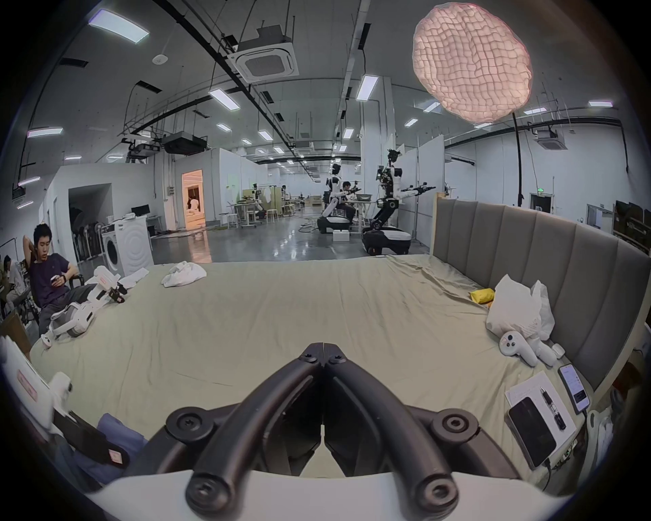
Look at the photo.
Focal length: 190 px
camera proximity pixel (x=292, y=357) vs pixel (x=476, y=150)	pixel (x=292, y=357)
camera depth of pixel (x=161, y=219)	5.14 metres
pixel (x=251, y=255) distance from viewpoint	2.99 metres
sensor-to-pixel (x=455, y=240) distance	0.81 metres
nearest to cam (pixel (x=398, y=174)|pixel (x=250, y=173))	pixel (x=398, y=174)
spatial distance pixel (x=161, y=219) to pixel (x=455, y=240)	7.96 metres
